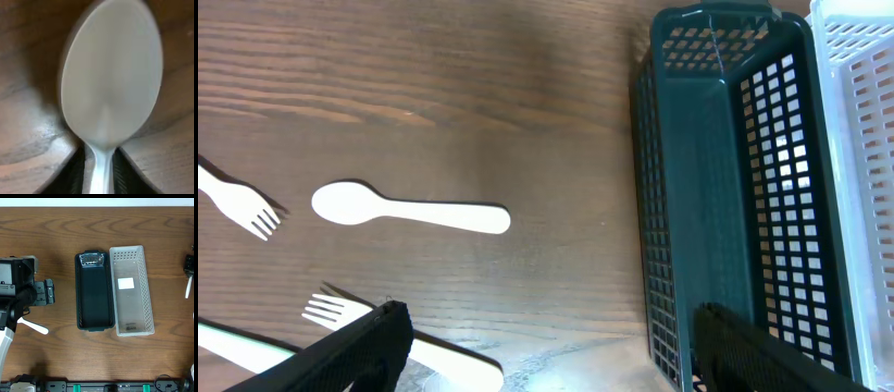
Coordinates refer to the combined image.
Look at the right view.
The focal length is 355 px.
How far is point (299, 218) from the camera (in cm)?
28.2
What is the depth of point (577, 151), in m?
0.321
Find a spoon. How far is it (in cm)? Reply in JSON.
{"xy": [410, 210], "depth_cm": 29.4}
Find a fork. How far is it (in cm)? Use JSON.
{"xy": [242, 207], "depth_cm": 27.6}
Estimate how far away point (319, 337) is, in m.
0.274
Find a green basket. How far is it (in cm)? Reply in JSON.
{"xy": [665, 218], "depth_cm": 23.6}
